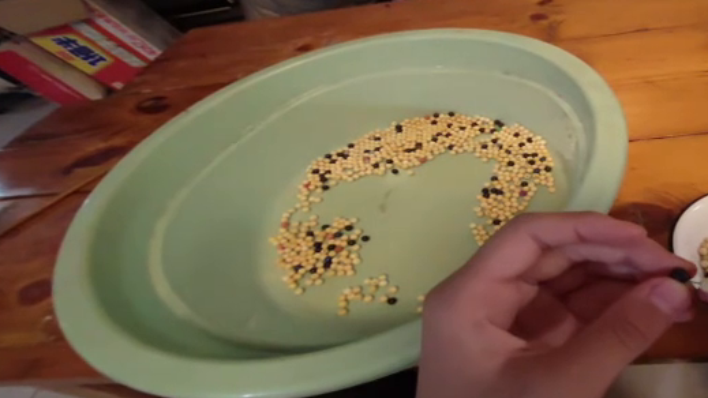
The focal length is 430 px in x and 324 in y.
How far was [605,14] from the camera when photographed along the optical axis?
43.5cm

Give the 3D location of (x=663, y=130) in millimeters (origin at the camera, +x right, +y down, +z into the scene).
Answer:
(248, -74, 299)

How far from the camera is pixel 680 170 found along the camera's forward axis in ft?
0.880

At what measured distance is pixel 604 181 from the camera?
0.626ft

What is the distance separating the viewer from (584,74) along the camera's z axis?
9.67 inches

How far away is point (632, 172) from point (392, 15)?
19.74 inches

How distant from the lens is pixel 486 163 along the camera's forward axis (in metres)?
0.365

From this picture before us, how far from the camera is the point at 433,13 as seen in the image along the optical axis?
23.74 inches

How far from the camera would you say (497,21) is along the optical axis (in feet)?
1.717

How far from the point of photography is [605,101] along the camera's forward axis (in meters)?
0.222

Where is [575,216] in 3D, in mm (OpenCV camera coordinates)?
(66, 9, 127)

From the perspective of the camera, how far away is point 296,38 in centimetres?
70.0

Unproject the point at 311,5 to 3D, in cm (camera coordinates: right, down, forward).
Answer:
(-13.7, -82.2, 150.1)
